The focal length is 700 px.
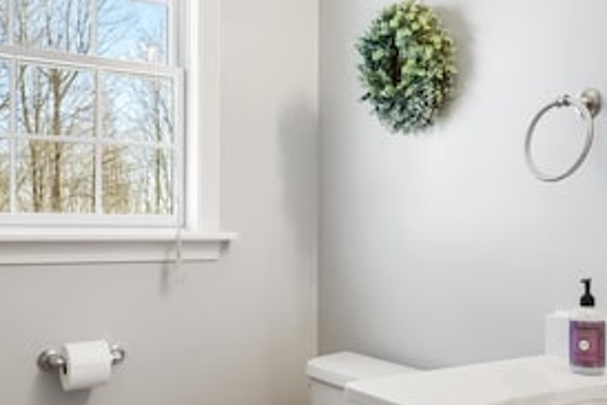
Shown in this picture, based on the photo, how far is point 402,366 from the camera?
1.96 m

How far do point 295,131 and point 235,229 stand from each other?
0.40m

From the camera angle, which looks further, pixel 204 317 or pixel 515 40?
pixel 204 317

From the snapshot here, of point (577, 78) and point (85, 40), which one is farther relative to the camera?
point (85, 40)

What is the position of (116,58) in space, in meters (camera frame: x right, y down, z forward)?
(-0.57, -0.43, 2.20)

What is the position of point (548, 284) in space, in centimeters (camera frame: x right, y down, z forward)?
(56, 19, 156)

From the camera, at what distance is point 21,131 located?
2.06 metres

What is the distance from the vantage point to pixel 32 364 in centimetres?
194

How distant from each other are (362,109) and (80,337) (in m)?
1.09

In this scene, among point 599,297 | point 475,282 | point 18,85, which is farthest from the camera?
point 18,85

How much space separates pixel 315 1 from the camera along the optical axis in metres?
2.47

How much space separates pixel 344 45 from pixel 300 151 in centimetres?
38

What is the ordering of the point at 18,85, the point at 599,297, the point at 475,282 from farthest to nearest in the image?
the point at 18,85
the point at 475,282
the point at 599,297

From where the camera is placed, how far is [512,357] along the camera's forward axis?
5.36 feet

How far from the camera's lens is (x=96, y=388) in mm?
2012

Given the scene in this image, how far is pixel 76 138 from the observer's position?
213cm

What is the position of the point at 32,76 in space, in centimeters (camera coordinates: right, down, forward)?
(-79, -36, 209)

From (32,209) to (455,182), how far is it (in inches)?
47.9

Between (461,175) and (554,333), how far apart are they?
20.1 inches

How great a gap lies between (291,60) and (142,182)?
65 centimetres

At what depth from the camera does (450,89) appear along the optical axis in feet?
6.08

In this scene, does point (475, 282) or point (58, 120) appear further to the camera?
point (58, 120)

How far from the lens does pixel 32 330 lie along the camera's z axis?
6.38 ft
